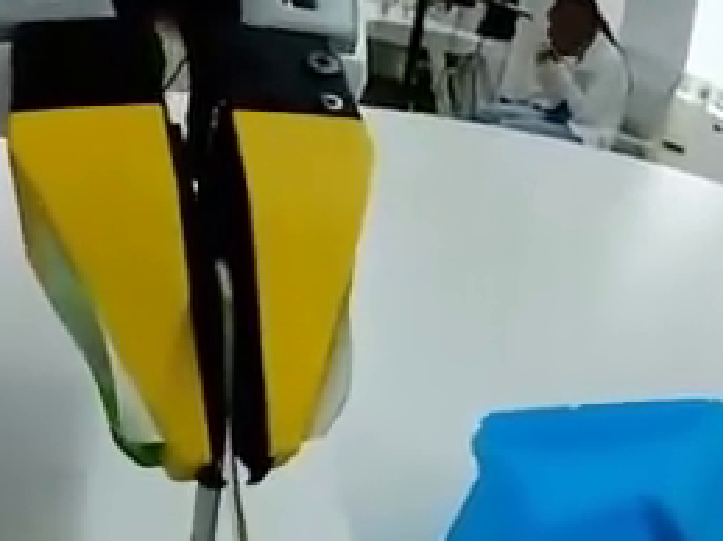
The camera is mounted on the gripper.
Work out how far the spot at pixel <699, 241> is from the camera's viewpoint. [centimeters]
Answer: 54.9
So which is further, the spot at pixel <12, 302> or the spot at pixel <612, 469>?
Answer: spot at pixel <12, 302>
Could you check which is nearer to the camera, the spot at pixel <478, 411> or the spot at pixel <302, 135>?
Answer: spot at pixel <302, 135>
Less than 10cm between the lens and the spot at pixel <107, 160>?
Answer: Yes.
